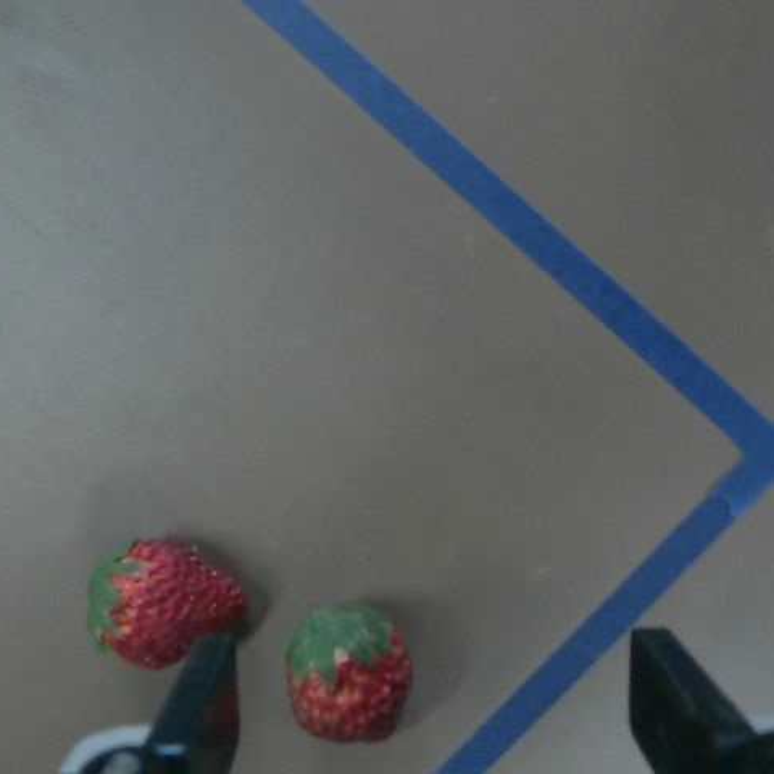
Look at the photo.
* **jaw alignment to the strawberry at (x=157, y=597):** 6 cm to the left / 1 cm up
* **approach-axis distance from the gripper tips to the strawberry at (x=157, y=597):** 2 cm
